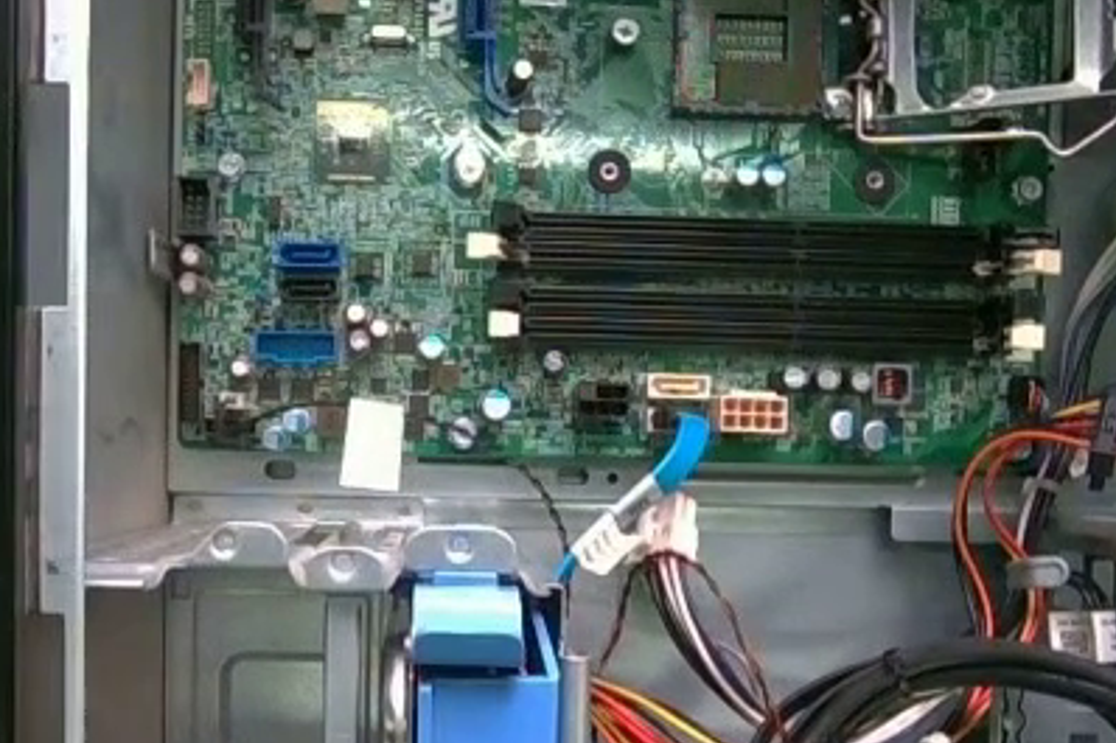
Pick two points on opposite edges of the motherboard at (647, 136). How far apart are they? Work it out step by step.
Actual size ≈ 23.9 cm
Opposite edges: (183, 128), (1041, 143)
Apparent size = √((1041 − 183)² + (143 − 128)²) = 858 px
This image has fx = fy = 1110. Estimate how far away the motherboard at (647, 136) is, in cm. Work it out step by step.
Distance = focal length × actual size ÷ apparent size = 1110 × 23.9 ÷ 858 = 30.9 cm
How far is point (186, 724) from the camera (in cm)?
32.6
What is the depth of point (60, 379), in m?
0.16
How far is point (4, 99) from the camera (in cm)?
15.2
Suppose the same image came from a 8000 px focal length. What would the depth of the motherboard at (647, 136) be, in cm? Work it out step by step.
Distance = focal length × actual size ÷ apparent size = 8000 × 23.9 ÷ 858 = 222.8 cm
